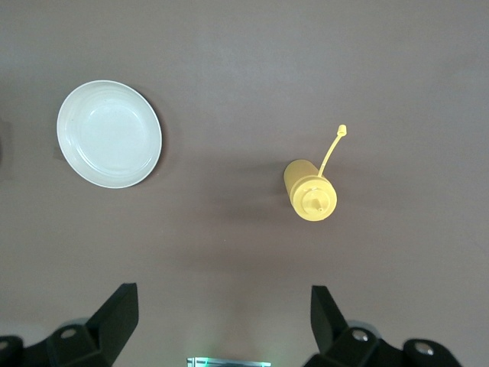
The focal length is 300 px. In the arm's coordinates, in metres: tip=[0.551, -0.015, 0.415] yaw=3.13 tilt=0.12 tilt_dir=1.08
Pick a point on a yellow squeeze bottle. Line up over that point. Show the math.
Yellow squeeze bottle: pixel (311, 193)
Spot straight below the gripper: (250, 168)
Offset right in the picture ≈ 0.089 m
Offset up in the picture ≈ -0.007 m
Picture right, in the arm's axes = (cos(yaw), sin(yaw)) = (cos(3.13), sin(3.13)) = (-1.000, 0.012)
Picture up, in the arm's axes = (-sin(yaw), cos(yaw)) = (-0.012, -1.000)
Move = offset right × picture right + offset up × picture up = 0.089 × (-1.000, 0.012) + (-0.007) × (-0.012, -1.000) = (-0.089, 0.008) m
Goal = tip + move = (0.551, -0.015) + (-0.089, 0.008) = (0.462, -0.007) m
Distance to move = √((-0.089)² + 0.008²) = 0.089 m
Lined up already (within 0.02 m)? 0.089 ≥ 0.02, so no
